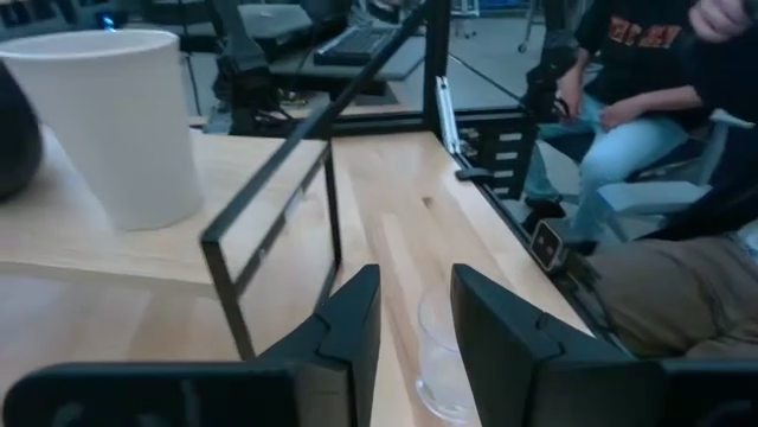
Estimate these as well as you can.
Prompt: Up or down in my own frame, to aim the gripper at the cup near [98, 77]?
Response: up

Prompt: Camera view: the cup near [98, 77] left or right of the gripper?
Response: left

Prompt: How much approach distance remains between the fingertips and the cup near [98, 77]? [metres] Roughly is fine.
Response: 0.10

